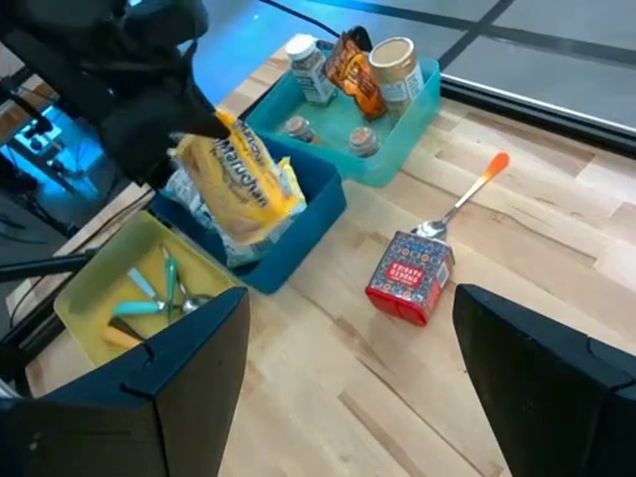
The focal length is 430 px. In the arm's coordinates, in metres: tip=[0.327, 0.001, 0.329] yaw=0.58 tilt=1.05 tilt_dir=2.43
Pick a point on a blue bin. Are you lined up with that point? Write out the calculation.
Blue bin: at (297, 225)
Where the gripper would land if lowered vertically: (510, 474)
Gap right in the picture: about -0.172 m
Gap up in the picture: about 0.267 m
Picture right, in the arm's axes = (cos(yaw), sin(yaw)) = (cos(0.58), sin(0.58)) = (0.836, 0.548)
Picture up, in the arm's axes = (-sin(yaw), cos(yaw)) = (-0.548, 0.836)
Move = gap right * picture right + gap up * picture up = -0.172 * (0.836, 0.548) + 0.267 * (-0.548, 0.836) = (-0.290, 0.129) m
Target = tip + move = (0.327, 0.001) + (-0.290, 0.129) = (0.037, 0.130) m
Length of the move = sqrt((-0.290)^2 + 0.129^2) = 0.317 m
Lined up (within 0.02 m)? 0.317 >= 0.02, so no
